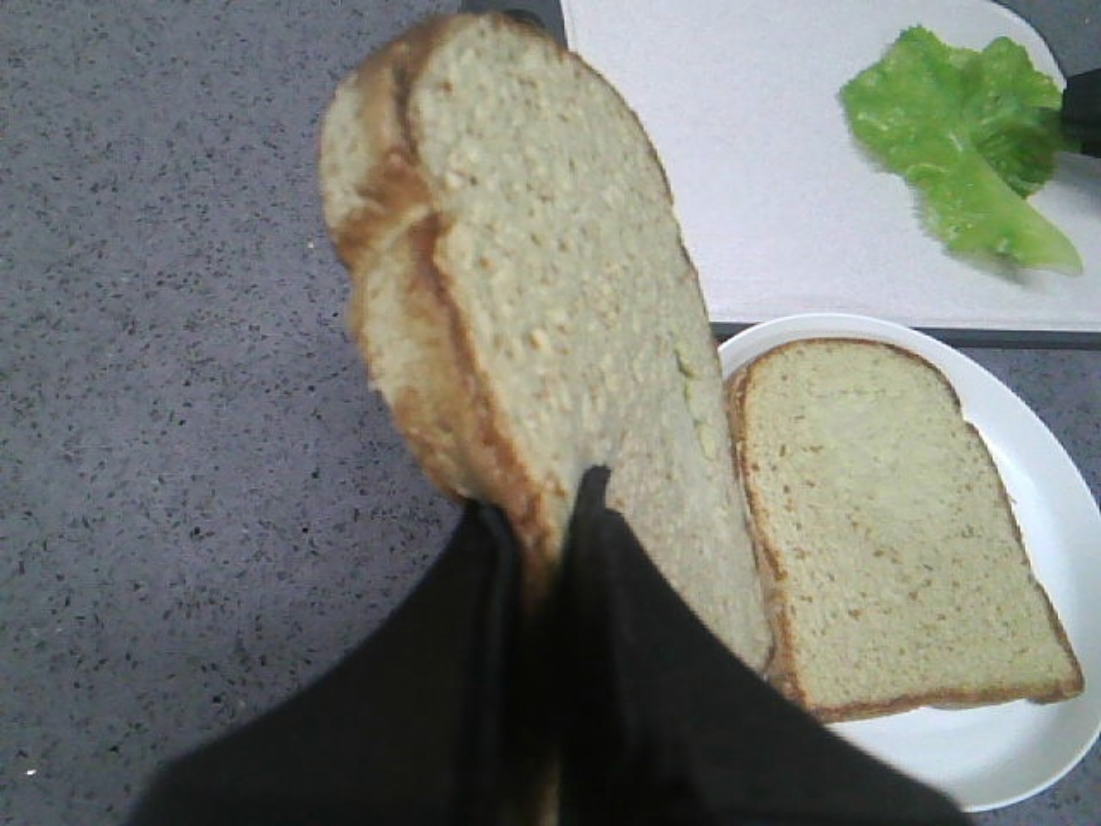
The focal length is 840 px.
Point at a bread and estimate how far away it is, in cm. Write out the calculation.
Position in the image: (907, 603)
Opposite edges: (876, 343), (930, 702)
Size in the image = √((930 - 876)² + (702 - 343)²) = 363 px
True size ≈ 13.3 cm
Distance = focal length × true size / size in the image = 840 × 13.3 / 363 = 30.8 cm
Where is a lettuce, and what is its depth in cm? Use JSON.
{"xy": [960, 121], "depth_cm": 43.2}
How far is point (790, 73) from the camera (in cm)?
44.4
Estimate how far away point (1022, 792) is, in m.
0.272
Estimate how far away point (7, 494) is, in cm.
26.6
